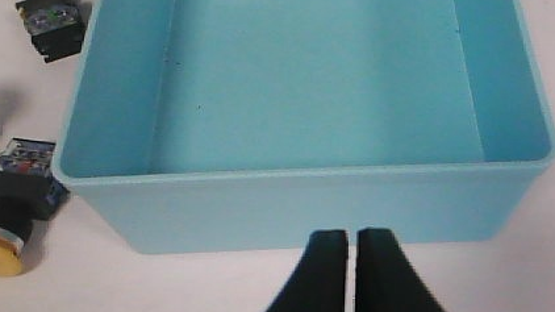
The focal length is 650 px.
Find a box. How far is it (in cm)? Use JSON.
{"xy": [307, 59], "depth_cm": 47.1}
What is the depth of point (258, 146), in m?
0.428
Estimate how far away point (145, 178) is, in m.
0.300
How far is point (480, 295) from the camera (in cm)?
38.0
